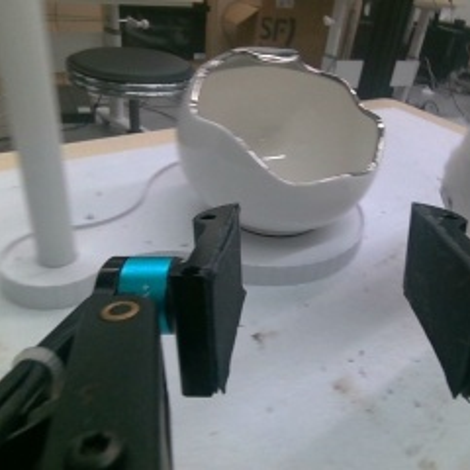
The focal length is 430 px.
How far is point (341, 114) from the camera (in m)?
0.32
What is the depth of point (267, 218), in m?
0.26
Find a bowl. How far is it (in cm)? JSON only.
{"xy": [281, 134], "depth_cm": 33.9}
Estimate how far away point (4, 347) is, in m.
0.20
